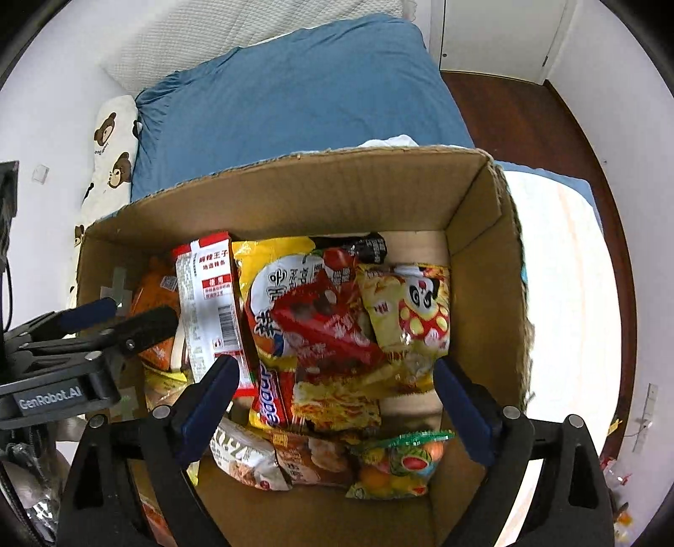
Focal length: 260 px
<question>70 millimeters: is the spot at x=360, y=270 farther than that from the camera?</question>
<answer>yes</answer>
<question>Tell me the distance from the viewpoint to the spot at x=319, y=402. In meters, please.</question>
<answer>approximately 0.17 meters</answer>
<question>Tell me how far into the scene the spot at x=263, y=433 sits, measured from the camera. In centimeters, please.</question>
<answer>approximately 18 centimeters</answer>
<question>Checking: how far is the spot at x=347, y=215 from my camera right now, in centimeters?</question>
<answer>approximately 17 centimeters</answer>
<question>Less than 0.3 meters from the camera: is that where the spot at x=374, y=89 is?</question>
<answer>no</answer>
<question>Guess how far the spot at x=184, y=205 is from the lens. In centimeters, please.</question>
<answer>approximately 14 centimeters</answer>
